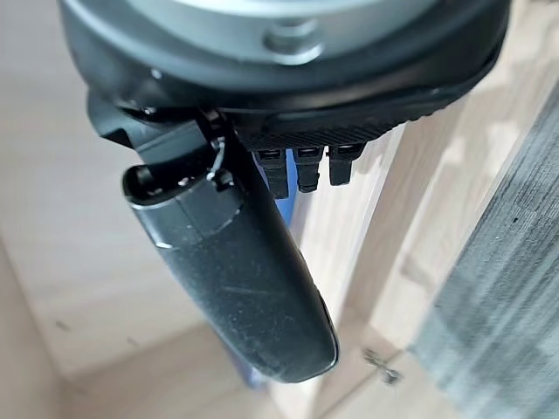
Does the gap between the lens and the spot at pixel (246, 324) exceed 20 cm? no
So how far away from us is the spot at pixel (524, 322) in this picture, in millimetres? 557 mm
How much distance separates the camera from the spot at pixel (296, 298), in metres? 0.084 m
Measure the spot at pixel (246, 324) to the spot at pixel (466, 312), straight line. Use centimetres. 75.5 cm
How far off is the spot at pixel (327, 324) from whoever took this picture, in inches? 4.0 in
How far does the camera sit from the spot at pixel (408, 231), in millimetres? 642 mm
